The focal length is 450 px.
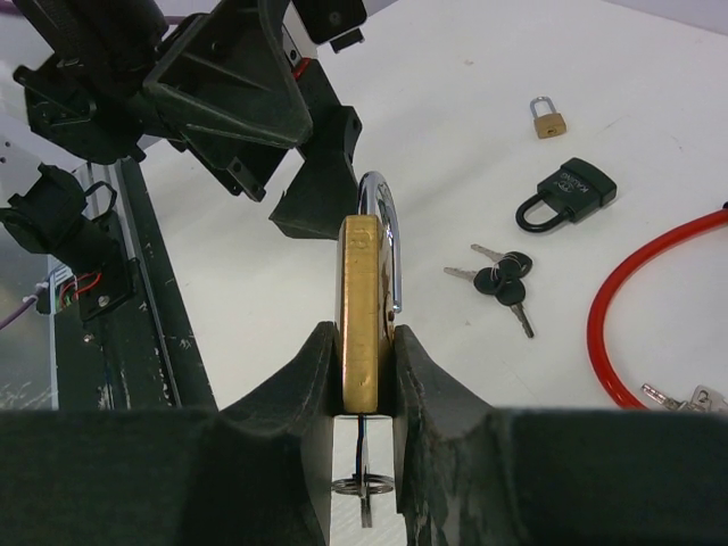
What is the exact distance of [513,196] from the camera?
0.46 metres

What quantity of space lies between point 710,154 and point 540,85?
210 millimetres

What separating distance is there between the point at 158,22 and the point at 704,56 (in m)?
0.57

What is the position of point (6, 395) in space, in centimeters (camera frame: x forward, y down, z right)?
(51.0, 13.6, -41.9)

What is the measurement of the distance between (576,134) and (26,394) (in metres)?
0.68

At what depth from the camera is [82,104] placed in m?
0.30

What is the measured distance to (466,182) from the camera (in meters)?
0.49

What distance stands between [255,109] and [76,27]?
0.476 ft

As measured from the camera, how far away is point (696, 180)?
412 mm

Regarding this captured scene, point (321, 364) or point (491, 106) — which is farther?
point (491, 106)

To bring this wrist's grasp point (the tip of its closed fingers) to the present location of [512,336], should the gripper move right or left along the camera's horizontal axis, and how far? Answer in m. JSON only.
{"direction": "right", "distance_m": 0.123}

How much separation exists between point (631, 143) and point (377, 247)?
1.507ft

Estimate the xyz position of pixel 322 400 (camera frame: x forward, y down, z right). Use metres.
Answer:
(0.083, 0.023, -0.008)

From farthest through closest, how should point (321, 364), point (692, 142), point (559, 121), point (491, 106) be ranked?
point (491, 106), point (559, 121), point (692, 142), point (321, 364)

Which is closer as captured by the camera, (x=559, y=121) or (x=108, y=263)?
(x=559, y=121)

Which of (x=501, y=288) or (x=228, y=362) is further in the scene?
(x=228, y=362)

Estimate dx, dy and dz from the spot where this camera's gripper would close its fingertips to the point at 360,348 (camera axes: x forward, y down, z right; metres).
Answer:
(-0.045, -0.002, -0.001)

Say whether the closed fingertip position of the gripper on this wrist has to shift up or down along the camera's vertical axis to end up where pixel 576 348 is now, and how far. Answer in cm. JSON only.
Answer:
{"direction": "down", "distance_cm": 3.8}

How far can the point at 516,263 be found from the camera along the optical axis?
0.41 metres

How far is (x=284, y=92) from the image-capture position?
18.7 cm

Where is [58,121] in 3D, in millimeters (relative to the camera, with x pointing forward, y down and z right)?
(309, -110, -218)

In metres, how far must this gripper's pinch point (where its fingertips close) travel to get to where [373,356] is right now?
0.04

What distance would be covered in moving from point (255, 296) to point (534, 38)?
519 mm

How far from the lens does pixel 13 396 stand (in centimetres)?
50.5

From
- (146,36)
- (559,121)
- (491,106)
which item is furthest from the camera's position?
(491,106)

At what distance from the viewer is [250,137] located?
0.19 m

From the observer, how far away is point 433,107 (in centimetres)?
59.1
